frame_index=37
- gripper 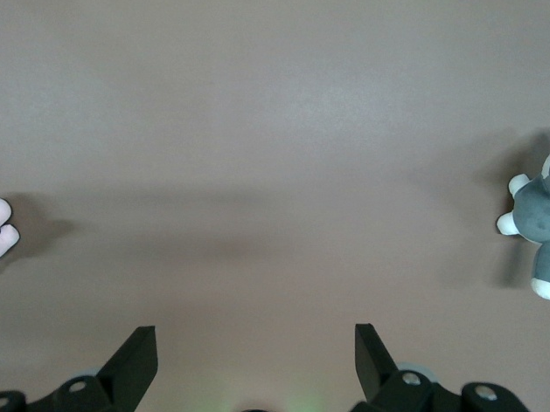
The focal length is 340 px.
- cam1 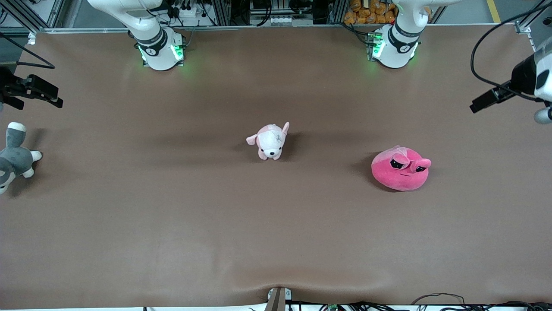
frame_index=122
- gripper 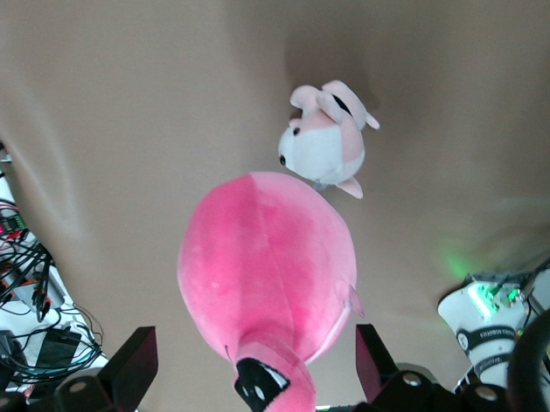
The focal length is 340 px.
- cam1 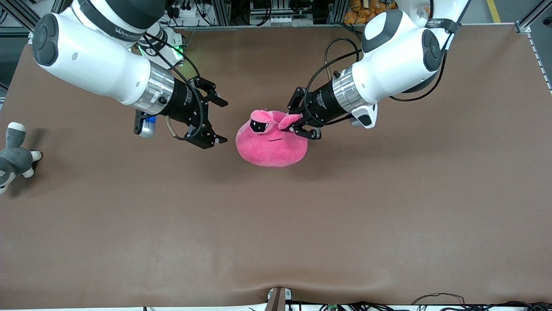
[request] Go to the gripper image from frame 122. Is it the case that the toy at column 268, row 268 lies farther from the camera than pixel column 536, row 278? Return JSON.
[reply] {"answer": false}
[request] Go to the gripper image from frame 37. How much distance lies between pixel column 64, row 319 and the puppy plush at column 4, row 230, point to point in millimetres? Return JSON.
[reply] {"answer_mm": 200}
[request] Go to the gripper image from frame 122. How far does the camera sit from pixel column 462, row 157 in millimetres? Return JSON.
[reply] {"answer_mm": 617}
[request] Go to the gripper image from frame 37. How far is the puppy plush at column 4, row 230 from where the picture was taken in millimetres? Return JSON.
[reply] {"answer_mm": 602}
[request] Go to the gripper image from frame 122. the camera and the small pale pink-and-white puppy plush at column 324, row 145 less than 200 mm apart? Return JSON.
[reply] {"answer": false}
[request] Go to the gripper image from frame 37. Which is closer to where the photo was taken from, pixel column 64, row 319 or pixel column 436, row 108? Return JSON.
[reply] {"answer": "pixel column 436, row 108"}
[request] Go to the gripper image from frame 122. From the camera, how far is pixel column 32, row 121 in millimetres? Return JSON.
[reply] {"answer_mm": 532}
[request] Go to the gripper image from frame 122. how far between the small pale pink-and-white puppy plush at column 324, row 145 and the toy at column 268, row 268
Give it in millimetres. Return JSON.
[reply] {"answer_mm": 257}
